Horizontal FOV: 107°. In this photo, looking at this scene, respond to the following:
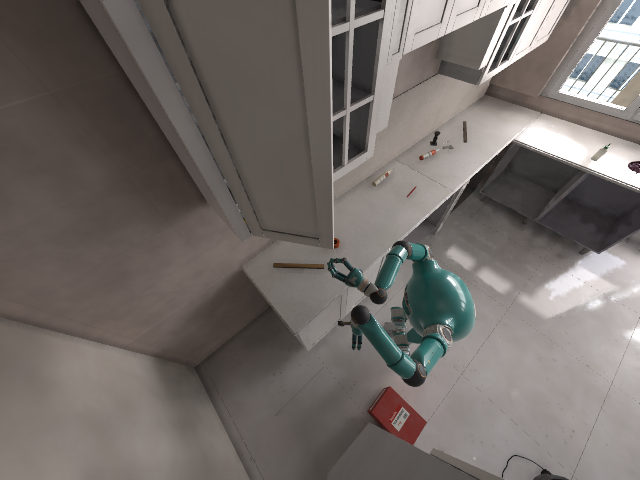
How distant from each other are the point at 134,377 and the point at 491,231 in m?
3.538

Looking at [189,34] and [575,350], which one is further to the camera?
[575,350]

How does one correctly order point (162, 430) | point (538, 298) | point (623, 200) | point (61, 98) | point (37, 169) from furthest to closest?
1. point (623, 200)
2. point (538, 298)
3. point (162, 430)
4. point (37, 169)
5. point (61, 98)

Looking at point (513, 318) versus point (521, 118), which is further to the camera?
point (521, 118)

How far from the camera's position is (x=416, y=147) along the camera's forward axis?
2.361 metres

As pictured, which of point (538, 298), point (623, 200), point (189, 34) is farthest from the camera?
point (623, 200)

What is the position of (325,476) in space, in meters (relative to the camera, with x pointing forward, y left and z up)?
(1.704, -0.040, -1.699)

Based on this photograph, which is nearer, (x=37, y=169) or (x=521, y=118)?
(x=37, y=169)

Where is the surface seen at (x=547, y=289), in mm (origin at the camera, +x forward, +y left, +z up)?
(2386, -2288, -498)

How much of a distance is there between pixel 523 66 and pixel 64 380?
4200 mm

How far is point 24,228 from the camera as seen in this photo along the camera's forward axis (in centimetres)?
80.2

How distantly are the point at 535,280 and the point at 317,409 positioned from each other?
8.181ft

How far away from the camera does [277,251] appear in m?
1.750

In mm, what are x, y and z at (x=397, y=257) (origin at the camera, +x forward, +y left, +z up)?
(1051, -343, -78)

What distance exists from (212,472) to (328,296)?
1.230 meters

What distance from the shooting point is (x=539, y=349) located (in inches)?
82.17

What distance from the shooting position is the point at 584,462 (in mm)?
1673

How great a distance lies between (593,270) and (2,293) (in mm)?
4325

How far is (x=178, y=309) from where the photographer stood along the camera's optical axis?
5.092 ft

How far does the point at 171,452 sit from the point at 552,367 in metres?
2.841

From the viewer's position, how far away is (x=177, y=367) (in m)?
1.882

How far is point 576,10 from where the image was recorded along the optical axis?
2.013 meters

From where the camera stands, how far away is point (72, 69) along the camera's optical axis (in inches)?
26.25
